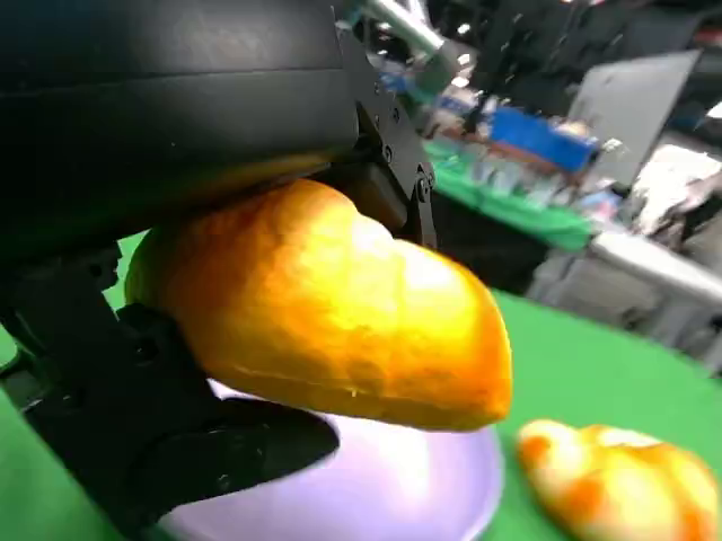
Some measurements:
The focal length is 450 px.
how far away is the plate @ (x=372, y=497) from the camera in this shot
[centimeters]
20.0 centimeters
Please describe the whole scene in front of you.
My black gripper is holding a golden-orange, bread-like item above a pale lilac plate on a green surface. A similar golden item lies off to the right. The background is blurry and cluttered, with a blue box-like object and another green surface.
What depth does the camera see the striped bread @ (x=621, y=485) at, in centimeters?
21.5 centimeters
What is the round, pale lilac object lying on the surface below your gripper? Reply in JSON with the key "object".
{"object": "plate"}
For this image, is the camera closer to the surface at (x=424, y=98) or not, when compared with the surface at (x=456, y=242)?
no
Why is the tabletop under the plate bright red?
It's green, not red.
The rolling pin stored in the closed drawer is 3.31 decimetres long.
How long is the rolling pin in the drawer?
The rolling pin in the drawer is 3.31 decimetres long.
